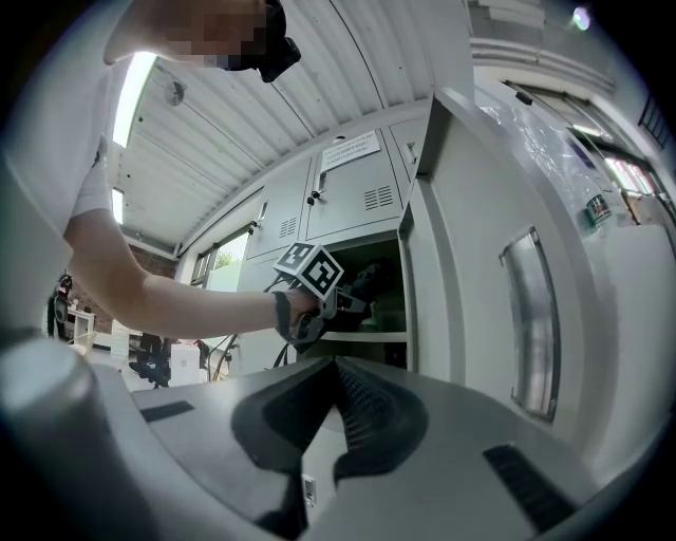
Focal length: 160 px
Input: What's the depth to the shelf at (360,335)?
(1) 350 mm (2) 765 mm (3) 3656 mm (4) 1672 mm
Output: 1
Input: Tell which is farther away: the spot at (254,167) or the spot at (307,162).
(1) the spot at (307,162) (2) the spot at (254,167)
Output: 2
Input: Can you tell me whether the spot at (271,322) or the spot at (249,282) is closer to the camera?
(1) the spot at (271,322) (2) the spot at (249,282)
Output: 1
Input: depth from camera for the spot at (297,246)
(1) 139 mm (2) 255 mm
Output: 2
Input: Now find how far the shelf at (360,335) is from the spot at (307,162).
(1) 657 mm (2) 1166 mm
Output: 1
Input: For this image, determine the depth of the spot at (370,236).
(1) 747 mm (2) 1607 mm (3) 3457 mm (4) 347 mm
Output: 4
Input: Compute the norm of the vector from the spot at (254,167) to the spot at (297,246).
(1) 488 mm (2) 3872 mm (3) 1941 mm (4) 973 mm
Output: 3
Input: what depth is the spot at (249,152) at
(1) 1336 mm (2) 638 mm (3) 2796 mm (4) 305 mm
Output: 1
